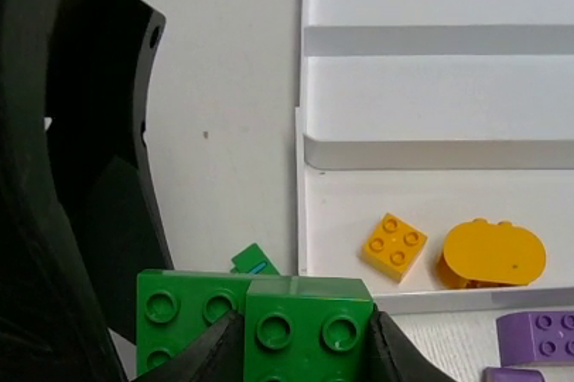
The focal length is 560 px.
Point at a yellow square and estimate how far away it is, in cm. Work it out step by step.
Pixel: (392, 245)
Endpoints: (377, 271), (407, 224)
Apparent span = √((407 - 377)² + (271 - 224)²) = 56 px
Physical span ≈ 3.6 cm
Distance from the camera = focal length × physical span / apparent span = 560 × 3.6 / 56 = 36.0 cm
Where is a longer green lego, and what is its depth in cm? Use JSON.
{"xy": [180, 317], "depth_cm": 15.1}
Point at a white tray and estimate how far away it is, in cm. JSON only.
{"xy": [499, 143], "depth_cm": 36.5}
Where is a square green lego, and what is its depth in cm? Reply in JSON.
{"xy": [306, 328], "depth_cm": 13.8}
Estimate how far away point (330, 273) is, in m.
0.372
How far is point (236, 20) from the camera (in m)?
0.451
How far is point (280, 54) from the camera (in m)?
0.438
